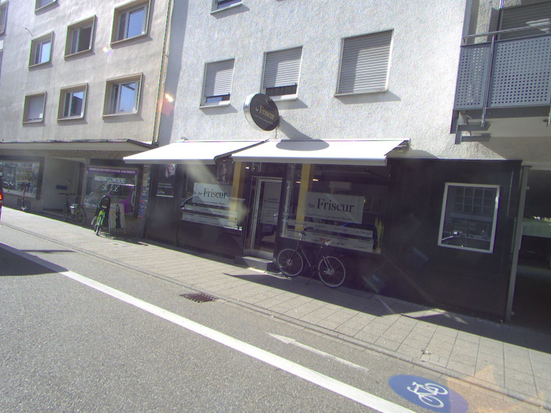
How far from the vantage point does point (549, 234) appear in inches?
931

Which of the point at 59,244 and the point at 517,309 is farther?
the point at 59,244

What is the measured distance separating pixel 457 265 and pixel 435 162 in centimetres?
195

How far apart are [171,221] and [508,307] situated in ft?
29.5

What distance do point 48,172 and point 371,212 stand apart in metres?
14.5

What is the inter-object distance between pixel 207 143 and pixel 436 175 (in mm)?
6096

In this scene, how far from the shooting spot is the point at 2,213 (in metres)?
7.54

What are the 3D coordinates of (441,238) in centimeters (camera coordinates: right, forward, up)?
(325, 661, -60)

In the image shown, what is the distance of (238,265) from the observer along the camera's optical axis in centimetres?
878

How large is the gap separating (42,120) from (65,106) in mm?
1866

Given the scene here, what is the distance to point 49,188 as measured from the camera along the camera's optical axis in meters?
15.9

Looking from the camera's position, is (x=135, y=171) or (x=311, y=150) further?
(x=135, y=171)

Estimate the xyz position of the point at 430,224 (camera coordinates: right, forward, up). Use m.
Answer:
(3.06, 6.71, -0.34)

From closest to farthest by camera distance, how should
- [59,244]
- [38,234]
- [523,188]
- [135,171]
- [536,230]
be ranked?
[523,188] → [59,244] → [38,234] → [135,171] → [536,230]

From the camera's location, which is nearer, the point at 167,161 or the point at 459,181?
the point at 459,181

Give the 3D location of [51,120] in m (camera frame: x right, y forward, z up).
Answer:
(-10.32, 15.80, 3.83)

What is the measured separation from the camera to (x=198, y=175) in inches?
482

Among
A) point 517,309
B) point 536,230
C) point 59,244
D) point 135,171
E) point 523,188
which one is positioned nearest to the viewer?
point 523,188

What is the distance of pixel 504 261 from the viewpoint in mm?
5958

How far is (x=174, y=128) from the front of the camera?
36.5ft

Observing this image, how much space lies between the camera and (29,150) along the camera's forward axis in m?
16.9

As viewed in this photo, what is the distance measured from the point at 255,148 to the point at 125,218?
6015mm

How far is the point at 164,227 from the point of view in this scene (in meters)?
11.0
